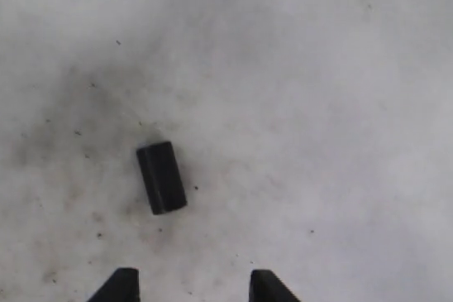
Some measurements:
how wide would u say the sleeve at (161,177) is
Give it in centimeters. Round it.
About 2 cm across.
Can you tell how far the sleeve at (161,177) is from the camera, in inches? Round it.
Maybe 8 in.
